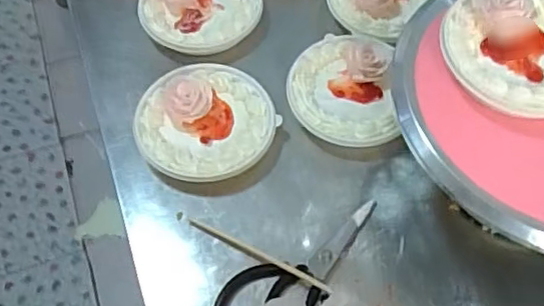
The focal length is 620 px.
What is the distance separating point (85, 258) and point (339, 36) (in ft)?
2.98

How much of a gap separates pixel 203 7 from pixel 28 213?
2.987ft

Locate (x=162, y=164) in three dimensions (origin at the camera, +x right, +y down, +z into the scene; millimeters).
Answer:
(-104, 11, 589)

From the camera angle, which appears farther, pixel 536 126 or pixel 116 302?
pixel 116 302

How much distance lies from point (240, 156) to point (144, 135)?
0.10 m

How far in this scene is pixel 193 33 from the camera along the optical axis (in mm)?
673

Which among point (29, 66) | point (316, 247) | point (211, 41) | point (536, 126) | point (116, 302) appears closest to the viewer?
point (536, 126)

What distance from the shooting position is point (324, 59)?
65.4 cm

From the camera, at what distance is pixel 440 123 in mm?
512

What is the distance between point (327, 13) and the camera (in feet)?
2.29

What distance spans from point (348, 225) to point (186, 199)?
156 millimetres

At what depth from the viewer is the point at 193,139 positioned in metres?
0.61

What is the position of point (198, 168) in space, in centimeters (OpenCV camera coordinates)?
(-6.9, 1.5, 58.5)

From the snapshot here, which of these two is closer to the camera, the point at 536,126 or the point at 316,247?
the point at 536,126

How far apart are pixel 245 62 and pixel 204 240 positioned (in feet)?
0.70

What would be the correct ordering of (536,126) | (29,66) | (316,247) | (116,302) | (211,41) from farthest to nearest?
(29,66) → (116,302) → (211,41) → (316,247) → (536,126)

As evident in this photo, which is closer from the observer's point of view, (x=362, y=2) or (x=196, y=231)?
(x=196, y=231)

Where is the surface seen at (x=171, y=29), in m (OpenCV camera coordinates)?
(-0.109, -0.135, 0.670)

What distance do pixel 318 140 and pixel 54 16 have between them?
1277mm

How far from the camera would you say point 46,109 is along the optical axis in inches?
60.22

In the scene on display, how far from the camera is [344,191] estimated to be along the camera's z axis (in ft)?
1.96

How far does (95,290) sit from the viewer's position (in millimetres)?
1303

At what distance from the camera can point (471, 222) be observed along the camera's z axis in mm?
585
